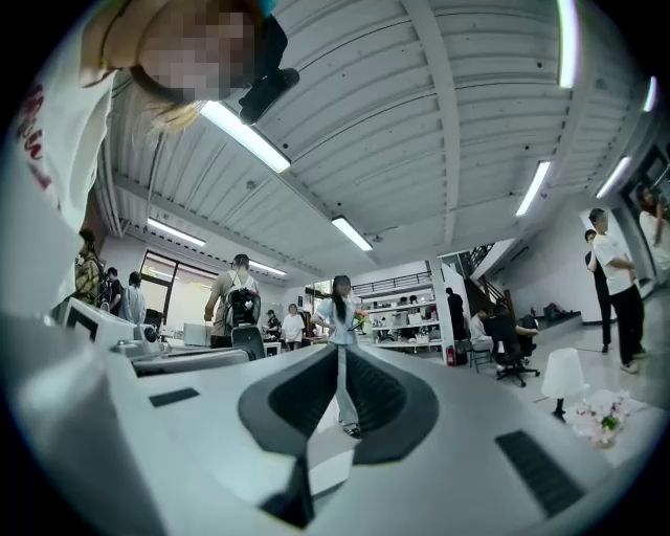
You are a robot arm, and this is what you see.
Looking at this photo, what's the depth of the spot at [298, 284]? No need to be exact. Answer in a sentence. The distance from the camera to the spot at [298, 284] is 520 cm.
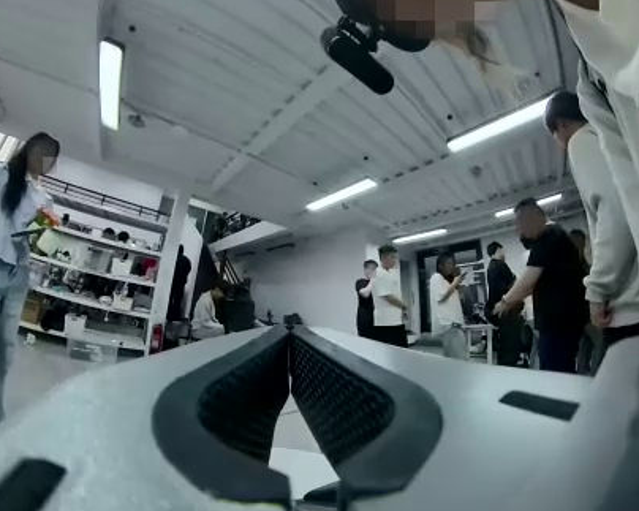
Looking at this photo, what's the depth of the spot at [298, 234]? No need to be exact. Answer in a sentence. The distance from the camera to the spot at [298, 234] is 595 cm.
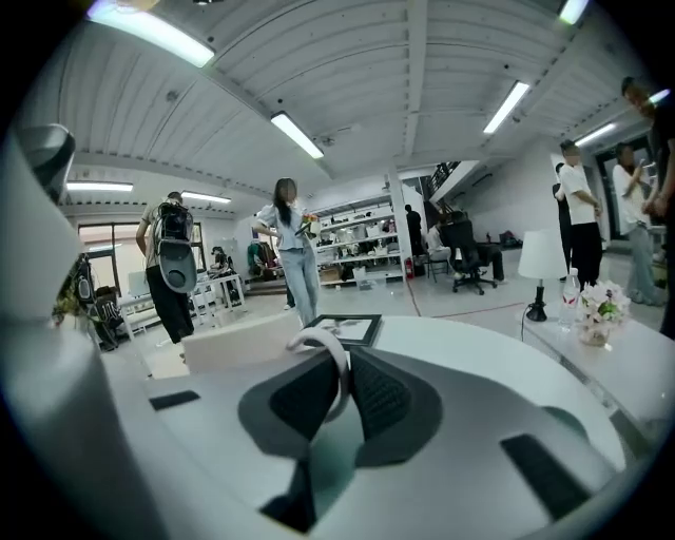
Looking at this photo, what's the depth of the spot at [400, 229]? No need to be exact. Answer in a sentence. The distance from the camera to the spot at [400, 229] is 318 cm.
